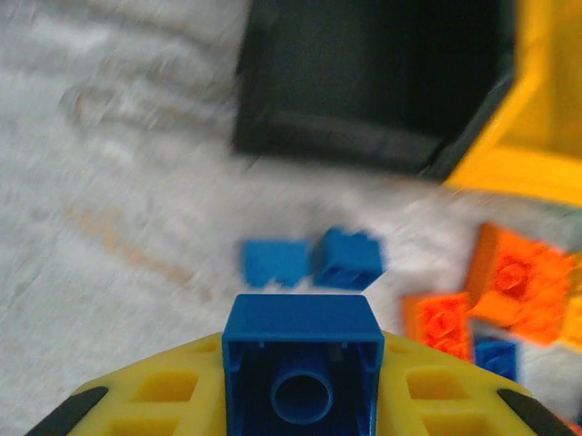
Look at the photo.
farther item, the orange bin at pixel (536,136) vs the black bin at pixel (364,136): orange bin
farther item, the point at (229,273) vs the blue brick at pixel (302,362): point at (229,273)
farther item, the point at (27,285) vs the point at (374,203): point at (374,203)
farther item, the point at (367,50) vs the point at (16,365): point at (367,50)
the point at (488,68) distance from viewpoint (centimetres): 16.3
